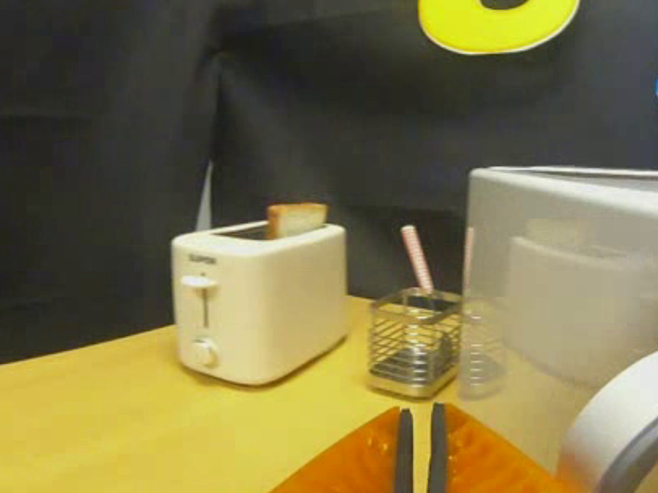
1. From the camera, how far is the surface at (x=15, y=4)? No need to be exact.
Around 71 cm.
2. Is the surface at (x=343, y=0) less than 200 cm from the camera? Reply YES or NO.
YES.
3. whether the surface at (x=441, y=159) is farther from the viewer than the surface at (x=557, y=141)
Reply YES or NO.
YES.
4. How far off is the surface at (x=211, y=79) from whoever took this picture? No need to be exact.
Around 103 cm.
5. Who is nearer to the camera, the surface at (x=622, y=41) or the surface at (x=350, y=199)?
The surface at (x=622, y=41).
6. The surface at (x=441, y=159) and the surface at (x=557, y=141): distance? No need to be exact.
Around 18 cm.
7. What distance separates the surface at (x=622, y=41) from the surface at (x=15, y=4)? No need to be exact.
Around 96 cm.
